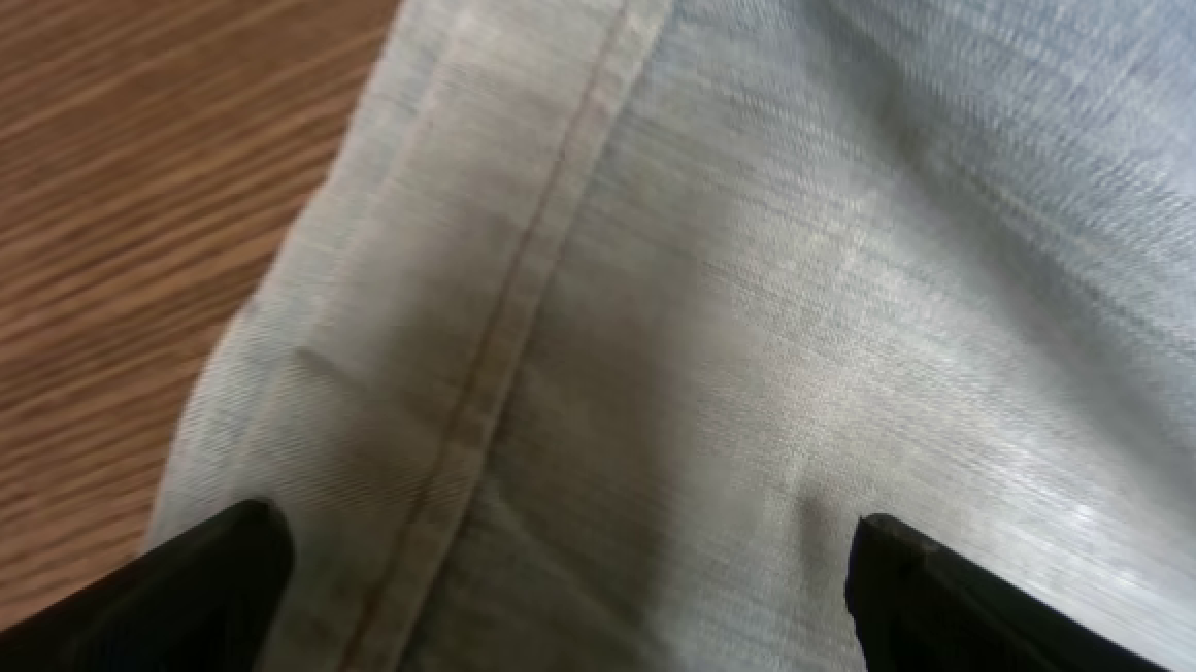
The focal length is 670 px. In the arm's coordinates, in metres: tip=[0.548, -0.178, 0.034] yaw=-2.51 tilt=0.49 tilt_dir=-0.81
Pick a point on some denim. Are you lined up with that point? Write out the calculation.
Denim: at (745, 273)
Where the gripper would land: (573, 483)
Offset right in the image ≈ 0.032 m
Offset up in the image ≈ 0.041 m
Image right, in the arm's axes = (cos(yaw), sin(yaw)) = (cos(-2.51), sin(-2.51)) = (-0.807, -0.590)
Image up, in the arm's axes = (-sin(yaw), cos(yaw)) = (0.590, -0.807)
Move = offset right × image right + offset up × image up = 0.032 × (-0.807, -0.590) + 0.041 × (0.590, -0.807) = (-0.002, -0.052) m
Target = tip + move = (0.548, -0.178) + (-0.002, -0.052) = (0.546, -0.230) m
Distance to move = √((-0.002)² + (-0.052)²) = 0.052 m
Lined up (within 0.02 m)? 0.052 ≥ 0.02, so no
